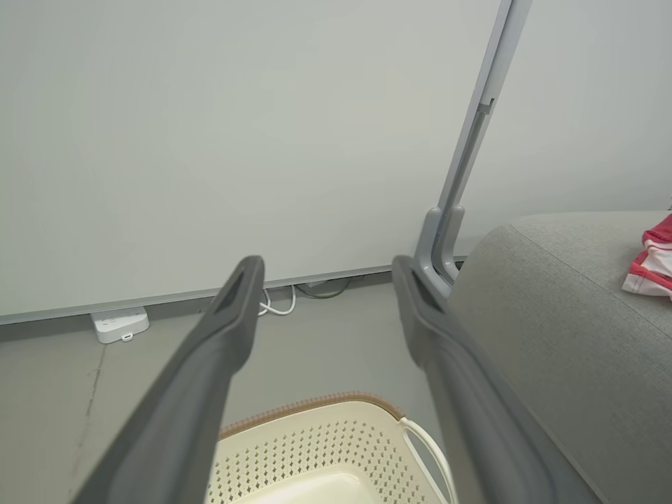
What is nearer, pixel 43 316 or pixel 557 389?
pixel 557 389

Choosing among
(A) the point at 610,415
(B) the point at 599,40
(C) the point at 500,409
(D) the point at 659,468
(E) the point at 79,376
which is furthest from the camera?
(B) the point at 599,40

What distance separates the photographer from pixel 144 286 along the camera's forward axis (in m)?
0.663

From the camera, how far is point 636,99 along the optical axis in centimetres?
89.1

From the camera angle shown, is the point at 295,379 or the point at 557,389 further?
the point at 295,379

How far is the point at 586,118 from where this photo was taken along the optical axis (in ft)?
2.828

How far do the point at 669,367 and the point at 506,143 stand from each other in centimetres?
60.1

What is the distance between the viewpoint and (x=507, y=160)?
0.848m

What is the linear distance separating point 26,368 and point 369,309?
0.692m

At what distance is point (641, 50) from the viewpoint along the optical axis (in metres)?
0.800

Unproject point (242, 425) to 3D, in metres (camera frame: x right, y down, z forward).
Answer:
(-0.111, 0.207, 0.410)

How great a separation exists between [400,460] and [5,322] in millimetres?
710

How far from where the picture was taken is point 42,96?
1.467 feet

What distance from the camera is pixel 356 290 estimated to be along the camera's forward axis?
91.9 cm

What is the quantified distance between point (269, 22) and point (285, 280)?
0.503 meters

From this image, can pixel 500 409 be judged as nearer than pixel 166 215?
Yes

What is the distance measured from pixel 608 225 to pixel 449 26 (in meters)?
0.454

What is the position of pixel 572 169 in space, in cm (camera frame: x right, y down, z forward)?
(68.0, -23.9, 95.6)

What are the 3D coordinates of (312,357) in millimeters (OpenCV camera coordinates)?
(-49, 217, 713)

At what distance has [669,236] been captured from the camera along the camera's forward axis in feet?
1.389

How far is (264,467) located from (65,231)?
48.6cm

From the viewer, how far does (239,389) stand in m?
0.626

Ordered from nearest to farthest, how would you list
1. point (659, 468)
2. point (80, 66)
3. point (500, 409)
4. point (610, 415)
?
point (500, 409) < point (659, 468) < point (610, 415) < point (80, 66)
